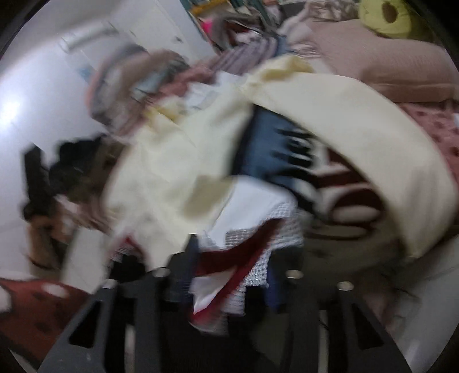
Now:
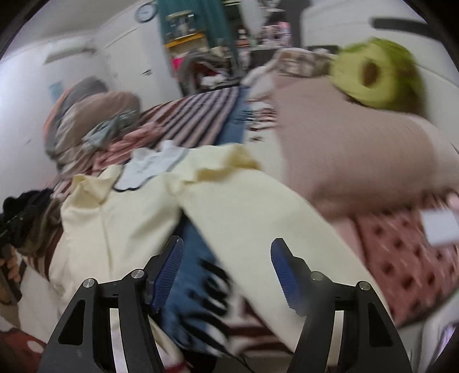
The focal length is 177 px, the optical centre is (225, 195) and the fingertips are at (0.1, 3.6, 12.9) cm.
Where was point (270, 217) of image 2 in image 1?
[333, 93]
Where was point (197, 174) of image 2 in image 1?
[262, 77]
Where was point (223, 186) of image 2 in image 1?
[289, 83]
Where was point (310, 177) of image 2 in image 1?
[355, 67]
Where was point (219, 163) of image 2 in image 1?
[282, 67]
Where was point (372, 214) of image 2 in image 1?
[412, 103]
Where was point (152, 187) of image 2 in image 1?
[222, 95]
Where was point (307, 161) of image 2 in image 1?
[351, 61]
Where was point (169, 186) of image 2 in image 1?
[239, 89]
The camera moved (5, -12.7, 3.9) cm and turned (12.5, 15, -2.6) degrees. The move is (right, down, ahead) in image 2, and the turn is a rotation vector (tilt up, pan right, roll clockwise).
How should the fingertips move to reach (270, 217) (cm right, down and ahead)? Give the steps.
Same point in image 1: (333, 93)
Lens distortion: too large to triangulate
Depth ≈ 21.8 cm
Right of the camera ≈ 5.8 cm
Down from the camera ≈ 2.7 cm
Offset = (right, down, depth) - fingertips = (5.8, 2.7, 21.8) - (0.1, 3.6, 12.9) = (5.7, -0.9, 8.9) cm
Is that point where the fingertips would close? no
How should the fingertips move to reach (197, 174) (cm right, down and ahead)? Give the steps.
Same point in image 1: (262, 77)
Lens distortion: too large to triangulate
Depth ≈ 30.4 cm
Right of the camera = (x - centre x) * depth / focal length = (197 - 225) * 30.4 / 177 = -4.8 cm
Down from the camera = (y - centre y) * depth / focal length = (174 - 195) * 30.4 / 177 = -3.6 cm
Offset = (right, down, depth) - fingertips = (-4.8, -3.6, 30.4) - (0.1, 3.6, 12.9) = (-4.9, -7.2, 17.5) cm
Is that point where the fingertips would close? no
